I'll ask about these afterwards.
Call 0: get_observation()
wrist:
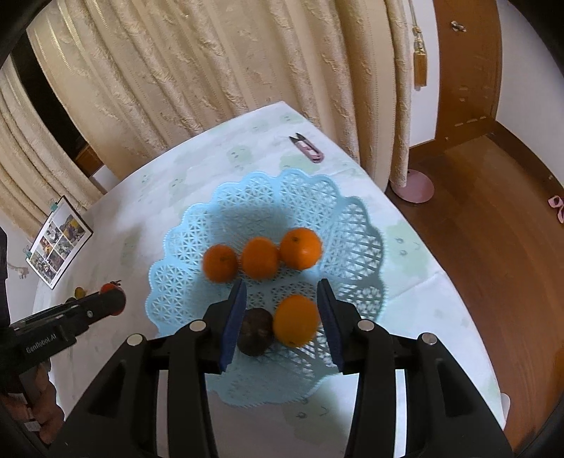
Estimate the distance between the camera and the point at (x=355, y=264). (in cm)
16.8
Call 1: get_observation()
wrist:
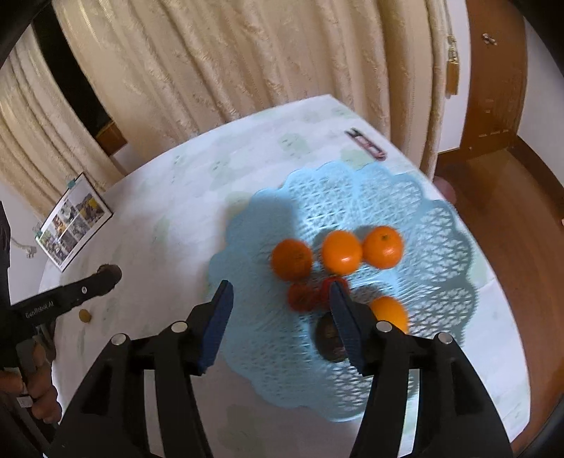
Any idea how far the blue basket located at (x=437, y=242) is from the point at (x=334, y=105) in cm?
37.0
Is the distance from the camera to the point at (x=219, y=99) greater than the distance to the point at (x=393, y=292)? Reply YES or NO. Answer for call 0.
YES
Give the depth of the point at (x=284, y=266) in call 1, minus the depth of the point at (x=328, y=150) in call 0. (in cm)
-11.9
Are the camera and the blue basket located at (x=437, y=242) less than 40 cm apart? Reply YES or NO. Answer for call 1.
YES
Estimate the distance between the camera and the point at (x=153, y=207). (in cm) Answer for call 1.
36.8
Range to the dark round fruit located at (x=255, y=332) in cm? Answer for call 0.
15.6
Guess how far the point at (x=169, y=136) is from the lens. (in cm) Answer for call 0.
64.6
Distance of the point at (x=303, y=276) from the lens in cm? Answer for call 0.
20.1
